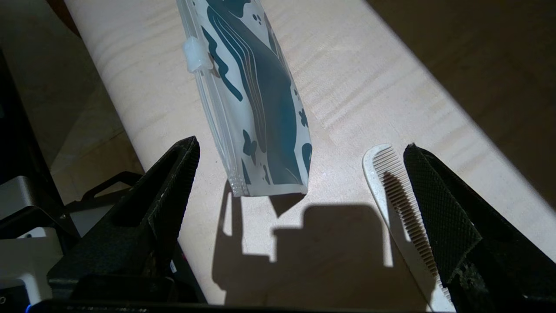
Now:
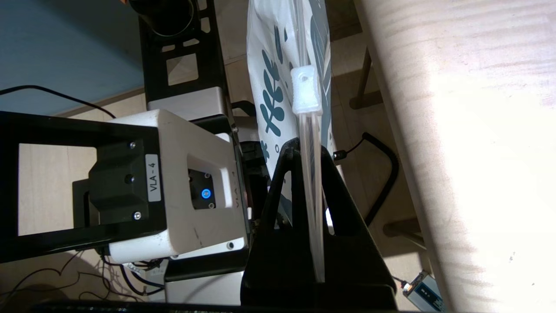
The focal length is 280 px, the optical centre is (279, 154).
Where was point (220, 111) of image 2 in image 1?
[26, 204]
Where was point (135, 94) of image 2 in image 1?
hidden
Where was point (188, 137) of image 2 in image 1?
out of view
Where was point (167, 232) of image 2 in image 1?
out of view
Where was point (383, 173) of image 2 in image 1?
hidden
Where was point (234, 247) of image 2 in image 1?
out of view
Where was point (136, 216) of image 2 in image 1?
out of view
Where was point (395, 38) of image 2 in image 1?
[103, 75]
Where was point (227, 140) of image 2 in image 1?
[41, 235]
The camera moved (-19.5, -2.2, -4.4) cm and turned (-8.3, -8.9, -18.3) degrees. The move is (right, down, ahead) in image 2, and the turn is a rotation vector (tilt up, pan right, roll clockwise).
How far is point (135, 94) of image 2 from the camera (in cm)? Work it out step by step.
Same point in image 1: hidden, so can't triangulate
Depth by eye ≈ 132.3 cm
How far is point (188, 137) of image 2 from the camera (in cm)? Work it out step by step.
Same point in image 1: out of view, so can't triangulate
Depth by eye ≈ 31.6 cm
